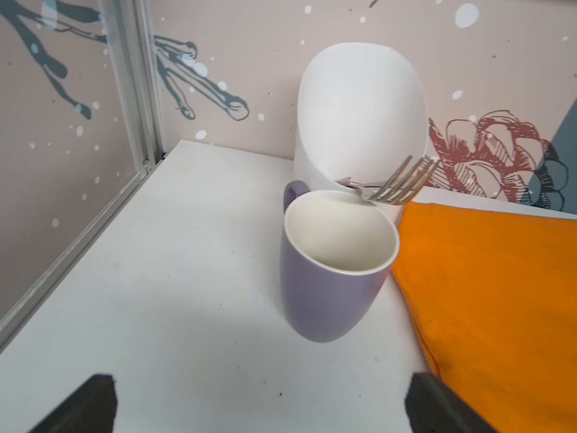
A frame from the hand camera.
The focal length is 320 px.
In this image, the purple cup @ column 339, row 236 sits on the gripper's right.
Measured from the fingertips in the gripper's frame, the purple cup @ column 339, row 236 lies 65 millimeters right, 56 millimeters down and 169 millimeters forward.
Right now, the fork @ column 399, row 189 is 148 millimeters from the gripper tips.
